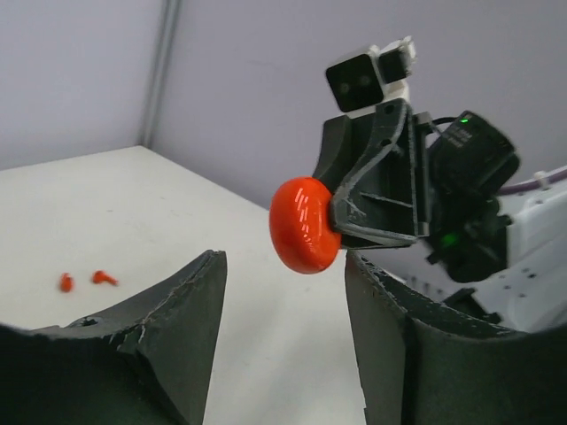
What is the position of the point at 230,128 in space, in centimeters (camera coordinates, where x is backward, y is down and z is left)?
(-80.1, -20.1, 12.2)

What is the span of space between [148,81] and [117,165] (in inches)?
8.95

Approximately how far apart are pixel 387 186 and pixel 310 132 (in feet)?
1.737

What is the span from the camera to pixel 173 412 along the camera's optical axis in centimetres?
8.2

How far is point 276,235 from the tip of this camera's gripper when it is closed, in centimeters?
1.5

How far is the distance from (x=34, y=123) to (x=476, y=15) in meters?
0.785

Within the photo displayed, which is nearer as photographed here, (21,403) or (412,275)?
(21,403)

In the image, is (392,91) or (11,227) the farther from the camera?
(11,227)

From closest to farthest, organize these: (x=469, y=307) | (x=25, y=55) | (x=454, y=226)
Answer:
(x=454, y=226) → (x=469, y=307) → (x=25, y=55)

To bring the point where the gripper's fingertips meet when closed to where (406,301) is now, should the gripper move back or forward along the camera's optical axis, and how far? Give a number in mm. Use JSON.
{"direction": "back", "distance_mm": 60}

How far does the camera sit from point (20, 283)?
396 mm

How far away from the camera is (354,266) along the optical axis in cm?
12.3

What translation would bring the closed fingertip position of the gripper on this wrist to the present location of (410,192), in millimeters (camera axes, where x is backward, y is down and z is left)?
(-77, -33, -83)

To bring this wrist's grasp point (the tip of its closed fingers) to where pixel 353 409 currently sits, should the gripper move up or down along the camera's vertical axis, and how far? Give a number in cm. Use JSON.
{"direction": "down", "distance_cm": 21.2}

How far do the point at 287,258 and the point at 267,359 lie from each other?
0.310 m

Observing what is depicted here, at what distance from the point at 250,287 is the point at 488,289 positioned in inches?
12.77

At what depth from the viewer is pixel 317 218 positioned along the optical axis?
16.4 cm

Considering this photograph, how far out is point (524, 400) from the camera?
3.9 centimetres

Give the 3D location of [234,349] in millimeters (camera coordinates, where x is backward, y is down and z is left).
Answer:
(-425, 164, 61)

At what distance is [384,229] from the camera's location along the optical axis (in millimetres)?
217

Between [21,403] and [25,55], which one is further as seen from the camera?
[25,55]

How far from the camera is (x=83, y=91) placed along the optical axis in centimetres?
66.3

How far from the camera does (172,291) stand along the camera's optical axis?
0.096 meters

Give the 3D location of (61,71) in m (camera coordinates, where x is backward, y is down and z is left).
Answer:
(-0.605, -0.255, 0.392)

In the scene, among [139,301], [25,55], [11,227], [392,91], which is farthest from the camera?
[25,55]

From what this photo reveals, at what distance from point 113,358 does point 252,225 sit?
2.138ft

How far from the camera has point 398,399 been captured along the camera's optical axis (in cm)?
7.3
